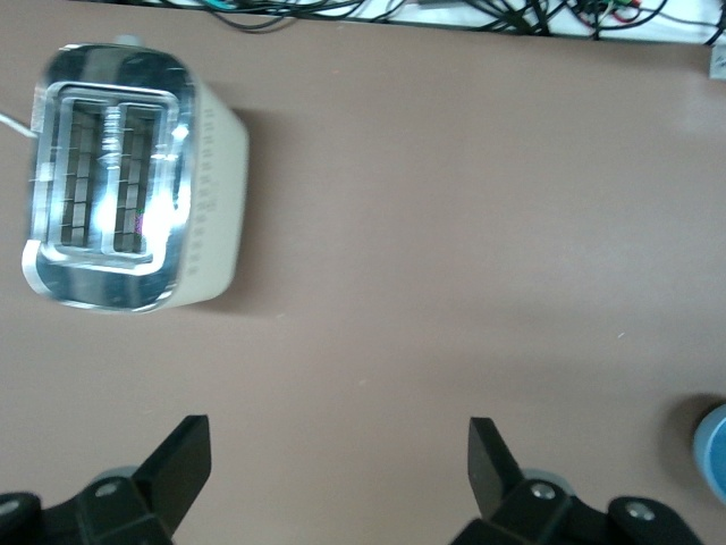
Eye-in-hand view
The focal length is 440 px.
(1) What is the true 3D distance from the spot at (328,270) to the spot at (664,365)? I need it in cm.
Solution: 45.8 centimetres
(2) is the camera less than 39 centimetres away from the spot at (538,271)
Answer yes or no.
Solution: No
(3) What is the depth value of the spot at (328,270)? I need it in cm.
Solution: 58.3 centimetres
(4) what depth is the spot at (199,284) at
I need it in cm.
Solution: 47.1 centimetres
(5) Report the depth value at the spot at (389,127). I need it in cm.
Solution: 57.5 centimetres
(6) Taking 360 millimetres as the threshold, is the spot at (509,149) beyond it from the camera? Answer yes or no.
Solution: Yes
